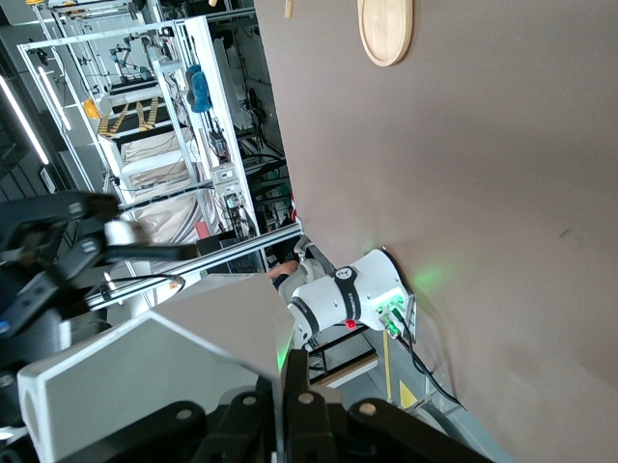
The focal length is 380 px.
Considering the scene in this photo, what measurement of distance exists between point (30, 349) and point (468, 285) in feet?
2.085

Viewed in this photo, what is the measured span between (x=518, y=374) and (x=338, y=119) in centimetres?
67.0

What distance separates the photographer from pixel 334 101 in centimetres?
92.2

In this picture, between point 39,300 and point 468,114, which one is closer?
point 39,300

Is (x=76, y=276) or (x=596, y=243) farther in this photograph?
(x=596, y=243)

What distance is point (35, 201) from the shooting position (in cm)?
26.0

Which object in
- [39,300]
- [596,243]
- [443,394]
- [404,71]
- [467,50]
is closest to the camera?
[39,300]

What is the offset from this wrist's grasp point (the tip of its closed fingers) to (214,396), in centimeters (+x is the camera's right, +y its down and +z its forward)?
(-3.5, 1.9, 1.4)

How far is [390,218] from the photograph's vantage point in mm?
860

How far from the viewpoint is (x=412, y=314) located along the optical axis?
0.908m

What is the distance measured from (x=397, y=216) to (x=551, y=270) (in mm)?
370

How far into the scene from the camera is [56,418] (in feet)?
0.437

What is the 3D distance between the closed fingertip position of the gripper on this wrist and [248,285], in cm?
4.5

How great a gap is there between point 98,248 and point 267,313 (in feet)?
0.506

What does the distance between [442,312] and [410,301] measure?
0.114 meters

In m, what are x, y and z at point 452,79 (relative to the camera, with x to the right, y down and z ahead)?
(0.206, -0.224, 0.542)

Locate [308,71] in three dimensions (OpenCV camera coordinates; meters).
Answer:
(-0.008, -0.435, 1.003)

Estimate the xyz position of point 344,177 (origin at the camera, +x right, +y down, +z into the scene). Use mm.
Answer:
(89, -153, 1022)

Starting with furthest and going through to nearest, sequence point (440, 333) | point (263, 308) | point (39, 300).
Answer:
point (440, 333) > point (39, 300) > point (263, 308)

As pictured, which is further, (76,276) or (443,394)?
(443,394)

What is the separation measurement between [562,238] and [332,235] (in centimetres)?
85.7

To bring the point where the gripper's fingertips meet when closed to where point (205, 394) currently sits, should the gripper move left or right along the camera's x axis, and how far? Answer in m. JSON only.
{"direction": "left", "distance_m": 0.040}

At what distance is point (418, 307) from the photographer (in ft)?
2.885

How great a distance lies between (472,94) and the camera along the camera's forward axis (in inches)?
20.36

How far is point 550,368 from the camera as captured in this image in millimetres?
553

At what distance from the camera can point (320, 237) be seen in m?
1.427

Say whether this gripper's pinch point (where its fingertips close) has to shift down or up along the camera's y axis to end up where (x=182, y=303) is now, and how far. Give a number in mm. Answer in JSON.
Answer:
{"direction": "up", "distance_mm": 31}
